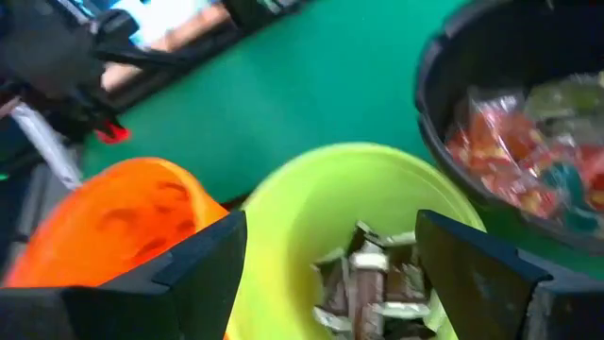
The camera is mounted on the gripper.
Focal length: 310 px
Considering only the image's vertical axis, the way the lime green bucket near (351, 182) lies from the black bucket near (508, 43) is down.
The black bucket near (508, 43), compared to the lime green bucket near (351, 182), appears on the right side in the image.
